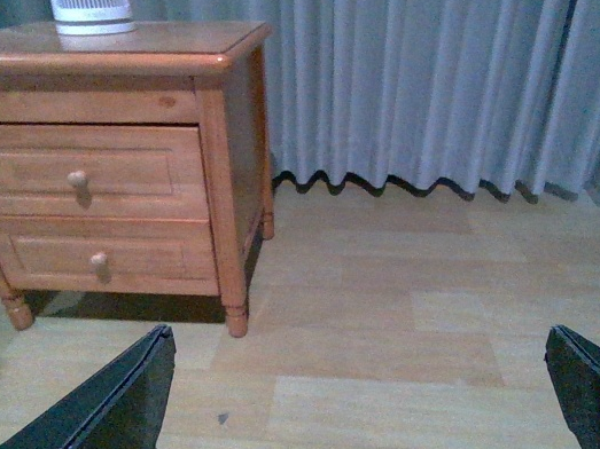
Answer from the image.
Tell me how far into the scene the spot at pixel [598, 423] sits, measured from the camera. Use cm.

8.0

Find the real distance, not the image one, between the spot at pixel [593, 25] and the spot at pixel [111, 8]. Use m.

1.041

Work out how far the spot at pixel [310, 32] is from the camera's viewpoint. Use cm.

111.5

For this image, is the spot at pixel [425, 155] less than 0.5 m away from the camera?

No.

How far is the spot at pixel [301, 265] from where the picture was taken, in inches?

42.3

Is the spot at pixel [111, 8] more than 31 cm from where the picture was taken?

Yes.

